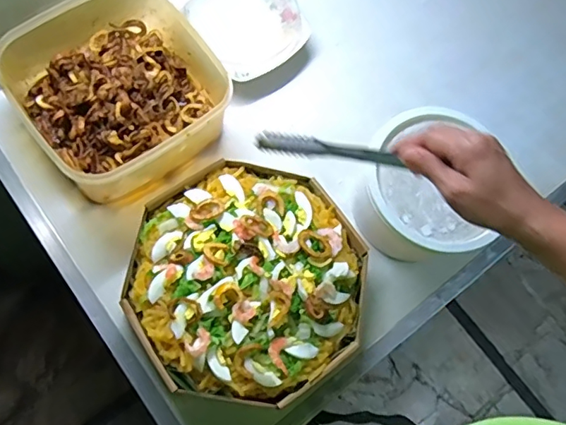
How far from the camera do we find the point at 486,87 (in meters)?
0.768

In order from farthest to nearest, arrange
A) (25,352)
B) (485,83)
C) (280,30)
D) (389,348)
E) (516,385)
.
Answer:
(516,385)
(25,352)
(485,83)
(280,30)
(389,348)

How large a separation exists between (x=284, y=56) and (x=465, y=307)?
966 millimetres

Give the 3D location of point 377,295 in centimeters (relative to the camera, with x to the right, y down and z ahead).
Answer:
(11.0, 9.7, 60.9)

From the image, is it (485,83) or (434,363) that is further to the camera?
(434,363)

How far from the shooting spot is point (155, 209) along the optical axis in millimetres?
563

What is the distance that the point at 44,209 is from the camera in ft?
1.884

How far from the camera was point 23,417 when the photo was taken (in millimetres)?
1122

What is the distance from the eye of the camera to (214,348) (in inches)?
20.34

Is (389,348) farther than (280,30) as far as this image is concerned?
No

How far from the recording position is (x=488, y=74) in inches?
30.49

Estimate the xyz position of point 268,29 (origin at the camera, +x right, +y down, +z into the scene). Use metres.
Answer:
(-0.020, -0.250, 0.693)

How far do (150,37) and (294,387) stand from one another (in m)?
0.453

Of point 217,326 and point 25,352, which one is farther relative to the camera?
point 25,352

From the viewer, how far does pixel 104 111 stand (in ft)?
1.909

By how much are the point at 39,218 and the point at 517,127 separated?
25.66 inches

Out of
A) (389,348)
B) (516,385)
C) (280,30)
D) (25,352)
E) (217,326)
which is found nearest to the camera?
(217,326)

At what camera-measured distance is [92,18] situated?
61.4cm

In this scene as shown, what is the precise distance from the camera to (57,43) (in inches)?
23.81

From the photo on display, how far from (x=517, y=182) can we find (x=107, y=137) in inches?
16.77

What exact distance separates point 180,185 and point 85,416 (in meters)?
0.862

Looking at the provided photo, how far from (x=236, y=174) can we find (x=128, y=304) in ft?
0.620

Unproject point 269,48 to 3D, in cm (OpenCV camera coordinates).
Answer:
(-1.9, -22.1, 68.3)
